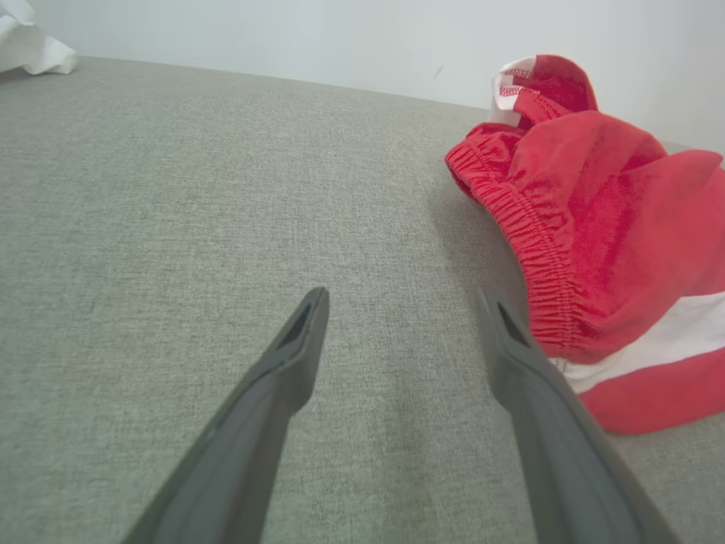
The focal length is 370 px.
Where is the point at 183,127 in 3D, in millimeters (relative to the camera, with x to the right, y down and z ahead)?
(-120, -98, 258)

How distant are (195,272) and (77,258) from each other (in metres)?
0.050

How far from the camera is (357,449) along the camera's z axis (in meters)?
0.129

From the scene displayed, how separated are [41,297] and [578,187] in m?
0.235

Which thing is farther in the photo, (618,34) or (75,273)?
(618,34)

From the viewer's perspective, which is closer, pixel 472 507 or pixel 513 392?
pixel 513 392

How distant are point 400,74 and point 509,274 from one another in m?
0.484

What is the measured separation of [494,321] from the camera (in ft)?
0.289

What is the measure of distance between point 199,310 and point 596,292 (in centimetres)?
16.8

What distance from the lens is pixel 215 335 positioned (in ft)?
0.499

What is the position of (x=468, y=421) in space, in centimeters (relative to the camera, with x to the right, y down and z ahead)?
(4.3, 6.0, 14.0)

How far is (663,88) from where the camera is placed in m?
0.620

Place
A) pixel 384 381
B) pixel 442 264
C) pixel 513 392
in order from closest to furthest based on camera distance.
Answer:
pixel 513 392 < pixel 384 381 < pixel 442 264

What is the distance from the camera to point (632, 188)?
0.165 metres

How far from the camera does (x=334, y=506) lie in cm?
11.6

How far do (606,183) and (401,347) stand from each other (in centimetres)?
12.8

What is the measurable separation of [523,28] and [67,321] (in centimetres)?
67.0

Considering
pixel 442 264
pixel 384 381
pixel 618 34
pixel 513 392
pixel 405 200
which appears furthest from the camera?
pixel 618 34

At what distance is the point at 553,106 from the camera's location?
0.194 metres

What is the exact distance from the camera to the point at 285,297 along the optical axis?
0.169m

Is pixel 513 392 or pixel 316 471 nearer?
pixel 513 392

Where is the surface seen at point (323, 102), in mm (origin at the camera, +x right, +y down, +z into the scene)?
(-34, -153, 338)

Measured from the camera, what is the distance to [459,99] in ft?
1.977
